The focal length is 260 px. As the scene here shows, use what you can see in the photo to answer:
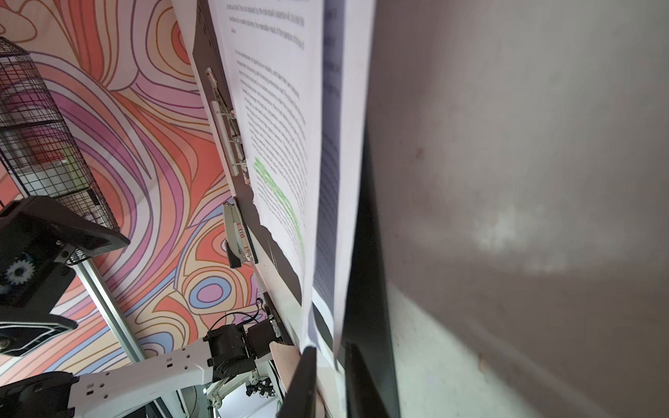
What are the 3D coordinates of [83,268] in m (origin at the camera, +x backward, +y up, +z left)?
(-0.596, -0.133, 0.598)

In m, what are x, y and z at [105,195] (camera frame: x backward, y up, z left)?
(-0.609, 0.031, 0.554)

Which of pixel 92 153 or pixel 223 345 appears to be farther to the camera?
pixel 92 153

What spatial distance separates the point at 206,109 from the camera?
1.836 ft

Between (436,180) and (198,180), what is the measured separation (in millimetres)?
748

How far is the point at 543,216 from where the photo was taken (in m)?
0.05

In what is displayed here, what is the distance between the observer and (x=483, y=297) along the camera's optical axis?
0.222 feet

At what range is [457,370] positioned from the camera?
0.09 meters

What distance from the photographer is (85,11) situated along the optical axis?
1.716 ft

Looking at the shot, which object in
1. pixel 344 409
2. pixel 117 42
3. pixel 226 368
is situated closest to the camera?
pixel 344 409

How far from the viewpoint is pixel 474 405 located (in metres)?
0.08

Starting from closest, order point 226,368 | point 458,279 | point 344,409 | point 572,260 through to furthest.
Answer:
point 572,260, point 458,279, point 344,409, point 226,368

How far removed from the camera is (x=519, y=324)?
2.41 inches

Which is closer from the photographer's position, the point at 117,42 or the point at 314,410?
the point at 314,410

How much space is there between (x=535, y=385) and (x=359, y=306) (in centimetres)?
8.7

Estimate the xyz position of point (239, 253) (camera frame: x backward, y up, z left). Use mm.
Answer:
(-589, -97, 220)

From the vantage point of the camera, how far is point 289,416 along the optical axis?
6.2 centimetres

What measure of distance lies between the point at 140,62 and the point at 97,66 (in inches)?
3.25

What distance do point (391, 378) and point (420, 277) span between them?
0.243 feet

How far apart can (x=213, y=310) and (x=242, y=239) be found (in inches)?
14.17

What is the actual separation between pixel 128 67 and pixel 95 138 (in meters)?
0.17

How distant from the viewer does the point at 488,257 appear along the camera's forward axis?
0.205 feet

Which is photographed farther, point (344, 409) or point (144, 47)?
point (144, 47)
